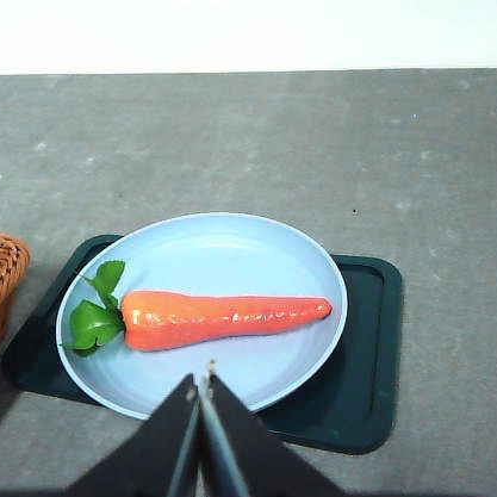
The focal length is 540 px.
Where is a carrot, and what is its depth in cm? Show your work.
Pixel: (162, 321)
Edges: (123, 320), (315, 320)
Apparent size = 315 − 123 = 192 px
True size ≈ 12.7 cm
Distance = focal length × true size ÷ apparent size = 540 × 12.7 ÷ 192 = 35.7 cm
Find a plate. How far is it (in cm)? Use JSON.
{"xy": [210, 253], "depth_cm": 43.3}
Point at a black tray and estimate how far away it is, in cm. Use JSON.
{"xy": [340, 411], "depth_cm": 32.2}
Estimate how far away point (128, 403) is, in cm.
33.4
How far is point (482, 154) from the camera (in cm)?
50.4
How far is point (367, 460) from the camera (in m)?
0.305
